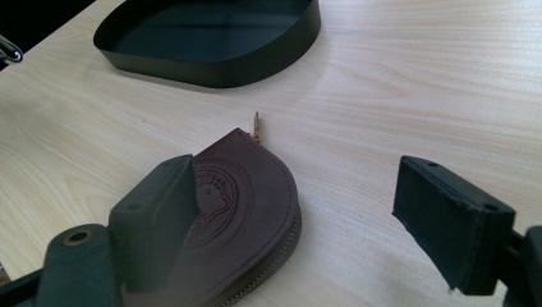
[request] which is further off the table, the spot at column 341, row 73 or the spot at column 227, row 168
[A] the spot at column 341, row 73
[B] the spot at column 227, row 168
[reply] [B]
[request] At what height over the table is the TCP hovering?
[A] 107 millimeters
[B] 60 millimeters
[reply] [B]
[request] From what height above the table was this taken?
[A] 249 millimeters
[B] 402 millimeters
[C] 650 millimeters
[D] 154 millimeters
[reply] [D]
